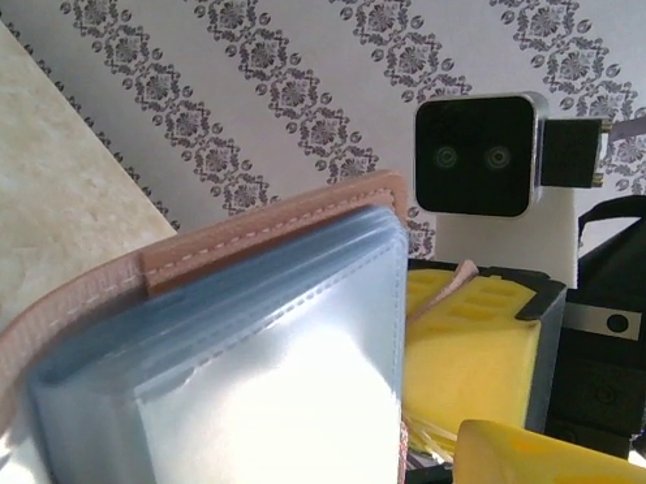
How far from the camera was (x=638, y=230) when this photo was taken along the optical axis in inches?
9.14

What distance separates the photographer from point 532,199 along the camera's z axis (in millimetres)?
178

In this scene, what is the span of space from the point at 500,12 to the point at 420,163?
485mm

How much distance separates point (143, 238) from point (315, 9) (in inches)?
13.12

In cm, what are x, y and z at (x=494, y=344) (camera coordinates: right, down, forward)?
(3.9, 2.3, 11.9)

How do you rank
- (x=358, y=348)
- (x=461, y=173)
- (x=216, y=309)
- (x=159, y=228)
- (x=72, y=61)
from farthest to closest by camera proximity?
(x=72, y=61), (x=159, y=228), (x=461, y=173), (x=358, y=348), (x=216, y=309)

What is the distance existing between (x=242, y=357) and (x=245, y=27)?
0.63 m

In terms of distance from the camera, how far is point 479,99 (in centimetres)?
17.8

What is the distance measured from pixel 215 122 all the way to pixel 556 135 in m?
0.54

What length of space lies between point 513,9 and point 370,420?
60.2 centimetres

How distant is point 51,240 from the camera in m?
0.43

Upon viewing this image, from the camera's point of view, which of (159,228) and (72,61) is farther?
(72,61)

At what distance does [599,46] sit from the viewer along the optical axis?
58.6cm

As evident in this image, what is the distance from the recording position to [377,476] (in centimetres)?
10.7

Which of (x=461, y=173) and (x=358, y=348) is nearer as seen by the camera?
(x=358, y=348)

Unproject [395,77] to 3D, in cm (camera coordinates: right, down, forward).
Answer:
(8.5, -19.5, 61.8)

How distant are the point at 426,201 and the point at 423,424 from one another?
9.7 centimetres

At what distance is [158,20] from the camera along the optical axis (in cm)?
63.1

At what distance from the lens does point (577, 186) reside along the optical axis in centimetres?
17.8

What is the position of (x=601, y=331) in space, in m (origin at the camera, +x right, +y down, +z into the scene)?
(0.089, 0.029, 0.168)

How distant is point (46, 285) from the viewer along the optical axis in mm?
391

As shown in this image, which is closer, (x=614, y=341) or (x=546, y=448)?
(x=546, y=448)

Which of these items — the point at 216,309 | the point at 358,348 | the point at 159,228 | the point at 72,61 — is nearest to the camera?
the point at 216,309
